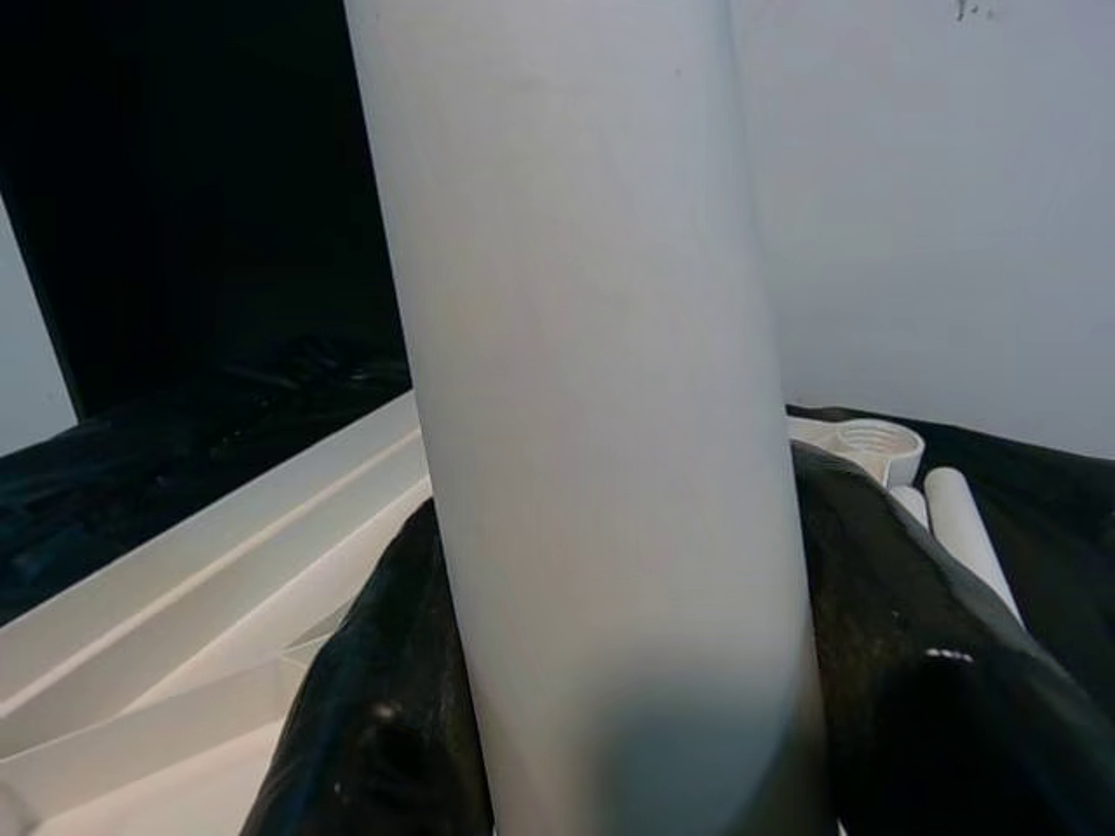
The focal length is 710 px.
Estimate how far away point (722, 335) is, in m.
0.06
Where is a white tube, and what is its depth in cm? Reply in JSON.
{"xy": [560, 138], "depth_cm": 5.7}
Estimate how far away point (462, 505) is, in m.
0.07
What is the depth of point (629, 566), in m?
0.06
